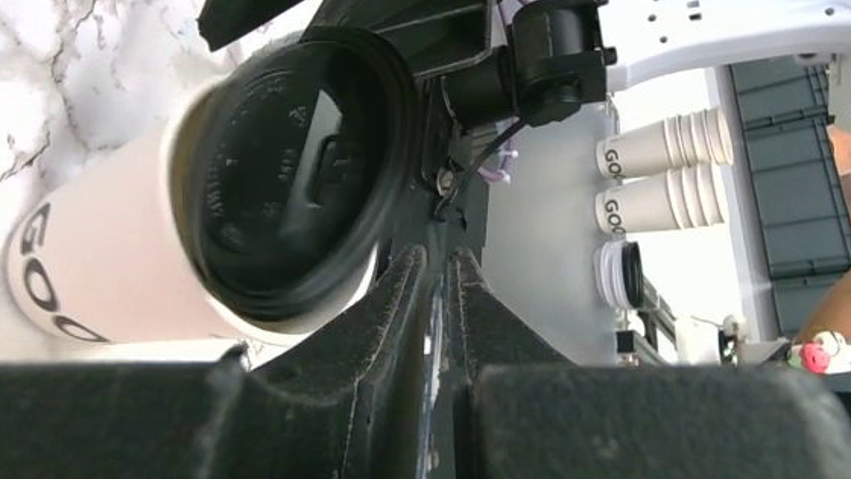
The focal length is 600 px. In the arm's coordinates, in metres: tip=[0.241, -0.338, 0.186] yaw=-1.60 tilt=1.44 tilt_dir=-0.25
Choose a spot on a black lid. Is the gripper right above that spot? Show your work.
Black lid: at (307, 148)
Where the gripper would land: (277, 292)
Gap right in the image ~ -0.003 m
Gap up in the image ~ 0.044 m
Image right, in the arm's axes = (cos(yaw), sin(yaw)) = (cos(-1.60), sin(-1.60)) = (-0.029, -1.000)
Image up, in the arm's axes = (-sin(yaw), cos(yaw)) = (1.000, -0.029)
Move = gap right * image right + gap up * image up = -0.003 * (-0.029, -1.000) + 0.044 * (1.000, -0.029) = (0.044, 0.002) m
Goal = tip + move = (0.241, -0.338) + (0.044, 0.002) = (0.285, -0.336) m
Length of the move = sqrt(0.044**2 + 0.002**2) = 0.044 m
Lined up (within 0.02 m)? 0.044 >= 0.02, so no
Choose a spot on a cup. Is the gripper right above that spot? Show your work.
Cup: at (101, 268)
Where the gripper would land: (277, 292)
Gap right in the image ~ -0.031 m
Gap up in the image ~ 0.006 m
Image right, in the arm's axes = (cos(yaw), sin(yaw)) = (cos(-1.60), sin(-1.60)) = (-0.029, -1.000)
Image up, in the arm's axes = (-sin(yaw), cos(yaw)) = (1.000, -0.029)
Move = gap right * image right + gap up * image up = -0.031 * (-0.029, -1.000) + 0.006 * (1.000, -0.029) = (0.007, 0.031) m
Goal = tip + move = (0.241, -0.338) + (0.007, 0.031) = (0.248, -0.307) m
Length of the move = sqrt(0.007**2 + 0.031**2) = 0.032 m
Lined up (within 0.02 m)? 0.032 >= 0.02, so no
